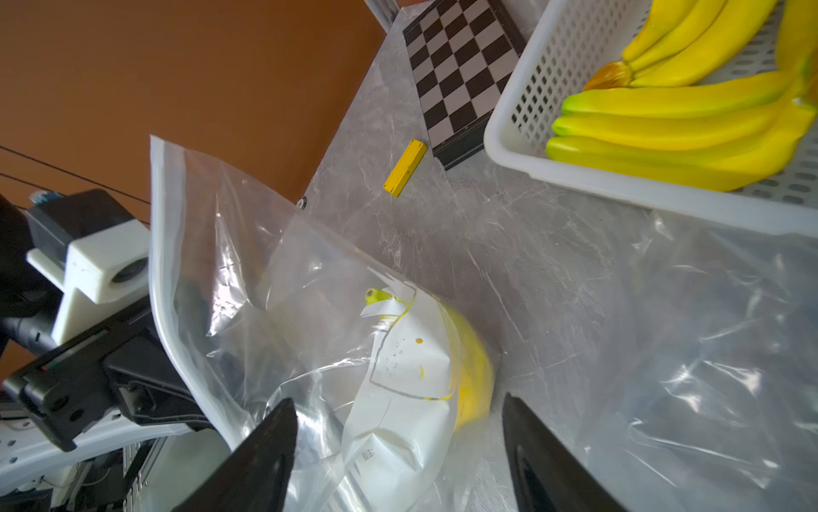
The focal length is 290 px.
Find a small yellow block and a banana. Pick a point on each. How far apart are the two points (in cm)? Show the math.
Small yellow block: pixel (401, 173), depth ≈ 47.3 cm
Banana: pixel (739, 20), depth ≈ 23.9 cm
Offset in the image plane ≈ 28.7 cm
Depth offset = 47.3 - 23.9 = 23.4 cm
Straight-line distance = √(offset in the image plane² + depth offset²) = √(28.7² + 23.4²) = 37.0 cm
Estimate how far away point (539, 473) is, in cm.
7.2
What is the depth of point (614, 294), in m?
0.269
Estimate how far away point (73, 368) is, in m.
0.161
